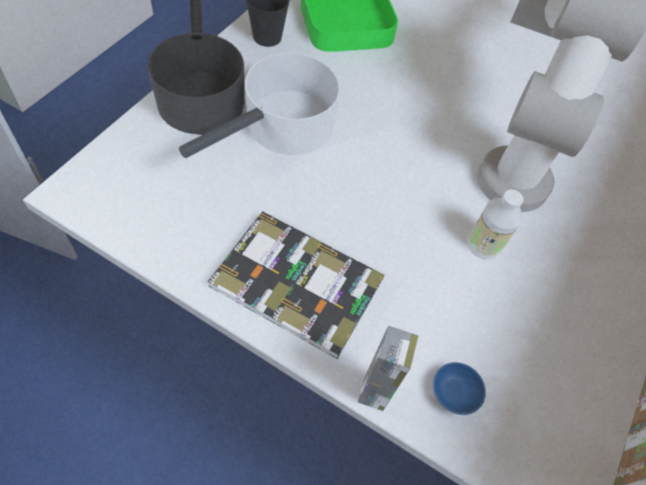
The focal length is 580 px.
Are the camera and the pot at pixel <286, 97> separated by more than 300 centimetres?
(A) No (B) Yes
(A) No
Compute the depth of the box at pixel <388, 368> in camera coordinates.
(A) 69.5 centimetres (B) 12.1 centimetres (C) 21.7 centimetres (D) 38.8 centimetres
(A) 69.5 centimetres
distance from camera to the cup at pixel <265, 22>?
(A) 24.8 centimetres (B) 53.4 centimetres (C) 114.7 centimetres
(C) 114.7 centimetres
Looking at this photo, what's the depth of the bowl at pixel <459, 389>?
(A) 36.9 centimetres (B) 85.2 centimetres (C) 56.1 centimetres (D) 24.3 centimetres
(B) 85.2 centimetres
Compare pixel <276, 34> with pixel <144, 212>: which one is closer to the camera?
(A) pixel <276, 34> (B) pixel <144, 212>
(B) pixel <144, 212>
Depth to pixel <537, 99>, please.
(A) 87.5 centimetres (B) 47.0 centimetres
(A) 87.5 centimetres
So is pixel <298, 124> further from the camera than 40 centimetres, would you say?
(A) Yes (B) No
(A) Yes
